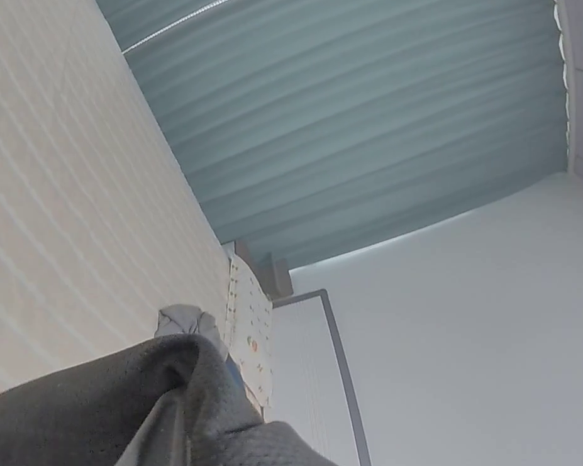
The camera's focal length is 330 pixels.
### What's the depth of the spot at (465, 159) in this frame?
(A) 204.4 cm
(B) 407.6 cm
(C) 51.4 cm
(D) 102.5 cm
A

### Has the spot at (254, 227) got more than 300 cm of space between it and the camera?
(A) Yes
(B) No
B

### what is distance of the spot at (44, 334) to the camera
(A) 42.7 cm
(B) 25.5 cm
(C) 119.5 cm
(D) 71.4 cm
A

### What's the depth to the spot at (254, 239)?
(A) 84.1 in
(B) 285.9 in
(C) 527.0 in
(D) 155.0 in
A

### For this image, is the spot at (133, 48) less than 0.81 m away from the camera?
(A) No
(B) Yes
A

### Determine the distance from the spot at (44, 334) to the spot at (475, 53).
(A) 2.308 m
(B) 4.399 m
A

